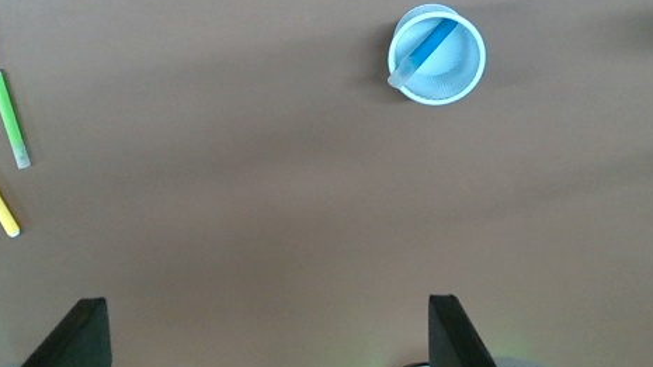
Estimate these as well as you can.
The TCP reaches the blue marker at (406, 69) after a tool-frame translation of 0.110 m to the right, 0.055 m up and 0.360 m forward.
